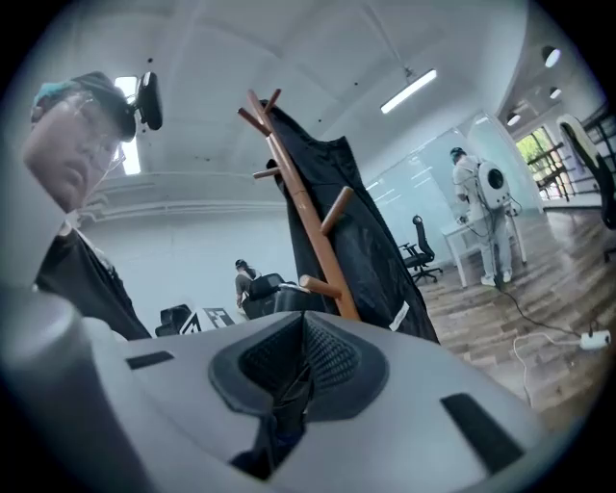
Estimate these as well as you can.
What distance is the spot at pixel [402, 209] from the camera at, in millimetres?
It's 2951 millimetres away.

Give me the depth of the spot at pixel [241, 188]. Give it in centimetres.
It's about 318.8 centimetres away.

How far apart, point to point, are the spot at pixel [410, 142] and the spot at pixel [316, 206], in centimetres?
Around 392.2 centimetres.

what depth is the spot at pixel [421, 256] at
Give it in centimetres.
Maybe 215.6 centimetres.

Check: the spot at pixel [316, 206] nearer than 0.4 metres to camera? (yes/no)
yes

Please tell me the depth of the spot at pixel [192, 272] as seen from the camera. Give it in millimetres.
2192 millimetres, roughly.

